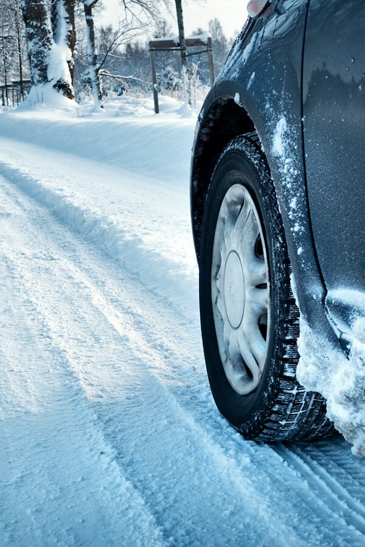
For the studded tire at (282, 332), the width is 0.18 m.
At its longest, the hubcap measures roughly 0.43 m.
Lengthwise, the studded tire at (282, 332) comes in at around 0.59 m.
